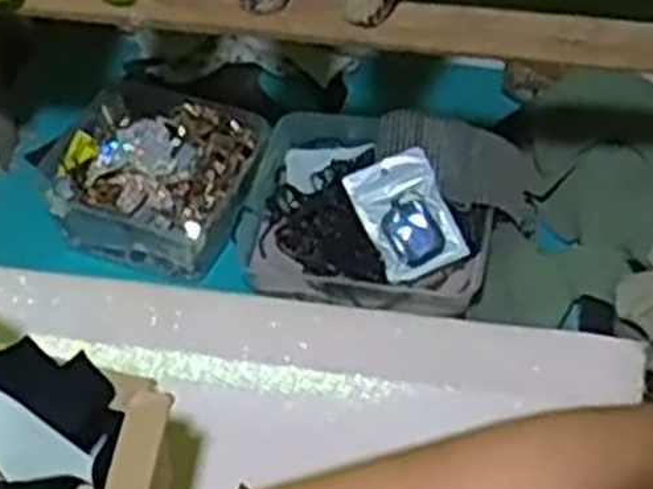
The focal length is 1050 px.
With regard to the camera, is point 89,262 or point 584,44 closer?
point 584,44

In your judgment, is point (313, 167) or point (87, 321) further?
point (313, 167)

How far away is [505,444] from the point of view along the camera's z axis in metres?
0.38

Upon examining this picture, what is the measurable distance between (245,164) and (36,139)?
22.2 centimetres

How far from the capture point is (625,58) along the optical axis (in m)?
0.71

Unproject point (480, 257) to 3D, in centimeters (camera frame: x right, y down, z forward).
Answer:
(12.5, 1.0, 84.8)

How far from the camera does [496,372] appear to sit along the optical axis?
2.165ft

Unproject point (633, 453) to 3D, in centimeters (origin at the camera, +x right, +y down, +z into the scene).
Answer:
(10.5, 7.1, 35.0)

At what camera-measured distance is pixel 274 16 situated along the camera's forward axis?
2.397 ft

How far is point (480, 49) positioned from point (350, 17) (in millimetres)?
92

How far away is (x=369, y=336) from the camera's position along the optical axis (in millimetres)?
688

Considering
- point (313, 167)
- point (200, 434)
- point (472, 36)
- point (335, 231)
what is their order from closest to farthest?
point (200, 434), point (472, 36), point (335, 231), point (313, 167)

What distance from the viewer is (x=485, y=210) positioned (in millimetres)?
859

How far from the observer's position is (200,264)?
0.88 m

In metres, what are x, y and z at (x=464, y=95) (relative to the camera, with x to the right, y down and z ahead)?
(0.136, -0.144, 1.038)

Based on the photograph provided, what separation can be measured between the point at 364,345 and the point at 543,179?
0.31 metres

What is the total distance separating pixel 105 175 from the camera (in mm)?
878

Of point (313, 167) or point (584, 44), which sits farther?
point (313, 167)

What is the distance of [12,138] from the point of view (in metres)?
1.00

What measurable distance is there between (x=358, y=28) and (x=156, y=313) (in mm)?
236

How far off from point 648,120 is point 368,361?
433mm

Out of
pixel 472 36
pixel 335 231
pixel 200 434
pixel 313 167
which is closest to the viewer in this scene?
pixel 200 434

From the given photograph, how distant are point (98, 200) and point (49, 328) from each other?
0.20 metres
